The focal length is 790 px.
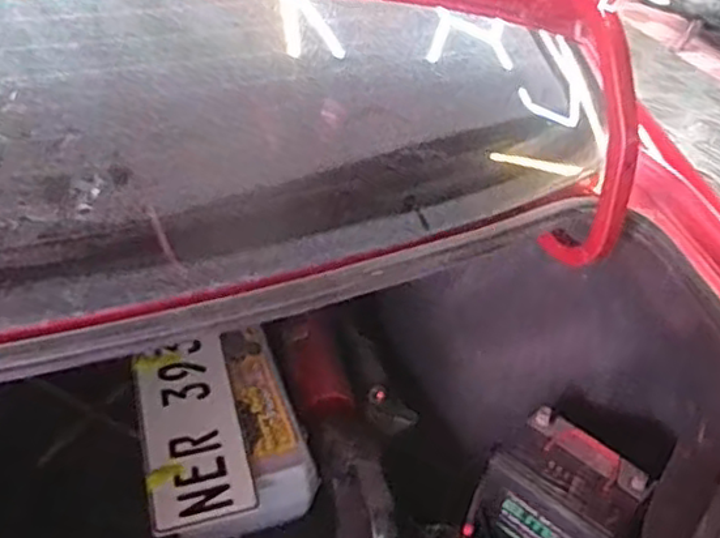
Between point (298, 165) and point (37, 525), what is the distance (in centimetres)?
74.9

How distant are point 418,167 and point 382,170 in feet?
0.132

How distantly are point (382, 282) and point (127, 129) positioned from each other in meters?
0.253

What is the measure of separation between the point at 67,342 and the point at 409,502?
2.612 ft

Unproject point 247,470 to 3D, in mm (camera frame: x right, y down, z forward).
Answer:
(-157, 284, 1123)

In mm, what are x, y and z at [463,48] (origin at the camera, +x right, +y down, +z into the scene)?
(113, -239, 861)

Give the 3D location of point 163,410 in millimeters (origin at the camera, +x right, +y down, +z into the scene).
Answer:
(-287, 209, 1185)

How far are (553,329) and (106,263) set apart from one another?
0.714m

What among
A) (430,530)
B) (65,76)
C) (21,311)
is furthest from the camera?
(430,530)

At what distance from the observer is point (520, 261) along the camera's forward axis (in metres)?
1.199

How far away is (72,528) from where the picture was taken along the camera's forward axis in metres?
1.175

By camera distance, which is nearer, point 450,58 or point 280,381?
point 450,58

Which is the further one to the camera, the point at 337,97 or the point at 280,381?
the point at 280,381

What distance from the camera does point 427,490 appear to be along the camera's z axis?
4.120 feet

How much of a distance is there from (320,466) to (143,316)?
0.606 meters

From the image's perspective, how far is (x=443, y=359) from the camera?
1278mm

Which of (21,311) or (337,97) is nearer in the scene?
(21,311)

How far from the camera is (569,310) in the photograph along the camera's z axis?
114.6 cm

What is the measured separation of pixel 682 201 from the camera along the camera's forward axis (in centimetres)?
85.1

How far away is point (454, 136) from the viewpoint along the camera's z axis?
2.655 feet

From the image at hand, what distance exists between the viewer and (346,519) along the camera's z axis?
110.9 cm

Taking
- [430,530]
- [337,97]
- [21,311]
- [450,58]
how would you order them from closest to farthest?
[21,311] < [337,97] < [450,58] < [430,530]

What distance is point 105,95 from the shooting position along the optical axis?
698mm
